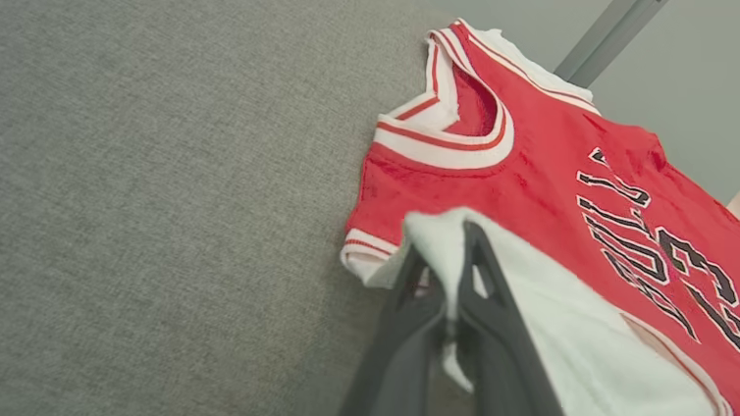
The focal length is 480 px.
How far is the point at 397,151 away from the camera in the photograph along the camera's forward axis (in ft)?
0.749

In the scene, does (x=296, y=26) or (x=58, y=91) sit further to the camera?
(x=296, y=26)

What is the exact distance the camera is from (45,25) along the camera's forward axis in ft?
0.644

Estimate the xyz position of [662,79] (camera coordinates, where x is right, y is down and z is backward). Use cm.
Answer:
(43.8, -19.3, -66.1)

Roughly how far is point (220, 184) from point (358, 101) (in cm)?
9.6

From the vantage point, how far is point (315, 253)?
185 mm

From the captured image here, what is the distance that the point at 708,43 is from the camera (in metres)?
0.613

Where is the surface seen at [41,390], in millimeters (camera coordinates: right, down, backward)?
(-83, 47, -130)

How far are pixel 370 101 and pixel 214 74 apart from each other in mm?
79

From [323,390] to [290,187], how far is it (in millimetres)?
81

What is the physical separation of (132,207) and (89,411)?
0.064 meters

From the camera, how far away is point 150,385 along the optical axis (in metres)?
0.142

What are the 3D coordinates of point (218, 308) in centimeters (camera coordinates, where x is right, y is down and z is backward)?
(-4.8, 3.2, -16.0)

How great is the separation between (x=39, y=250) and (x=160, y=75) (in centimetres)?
8.8

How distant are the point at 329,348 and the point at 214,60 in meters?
0.140

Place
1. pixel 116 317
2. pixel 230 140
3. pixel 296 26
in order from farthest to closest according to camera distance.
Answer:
pixel 296 26, pixel 230 140, pixel 116 317

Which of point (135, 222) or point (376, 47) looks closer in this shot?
point (135, 222)

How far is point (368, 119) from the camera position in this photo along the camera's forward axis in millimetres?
248

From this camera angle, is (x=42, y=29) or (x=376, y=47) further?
(x=376, y=47)

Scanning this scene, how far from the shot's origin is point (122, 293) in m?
0.152

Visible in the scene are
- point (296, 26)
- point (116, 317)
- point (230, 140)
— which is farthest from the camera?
point (296, 26)

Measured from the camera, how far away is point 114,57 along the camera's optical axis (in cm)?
20.1

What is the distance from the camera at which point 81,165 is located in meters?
0.168
